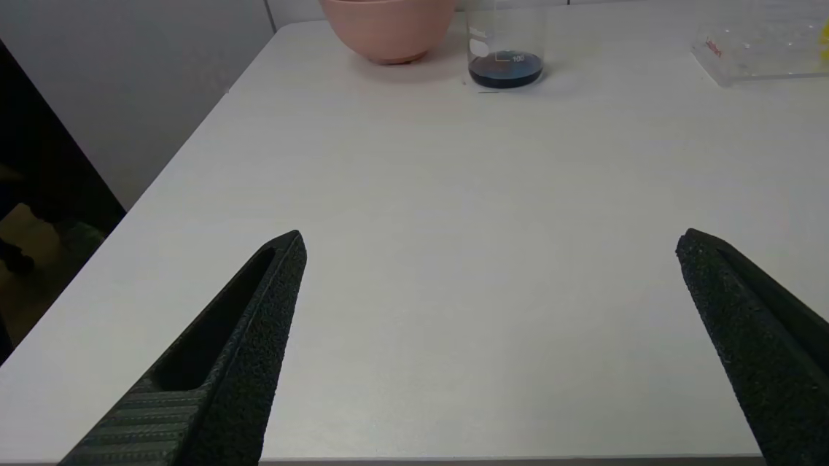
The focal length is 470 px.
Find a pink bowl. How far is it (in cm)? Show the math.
Location: (389, 30)
Endpoints: (335, 32), (445, 32)
Size in the image = 445 - 335 = 110 px
Actual size: about 11.5 cm
Distance from the camera = focal length * actual size / size in the image = 470 * 11.5 / 110 = 49.1 cm
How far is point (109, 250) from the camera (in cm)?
32.8
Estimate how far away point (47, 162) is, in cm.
89.3
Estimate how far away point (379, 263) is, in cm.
30.0
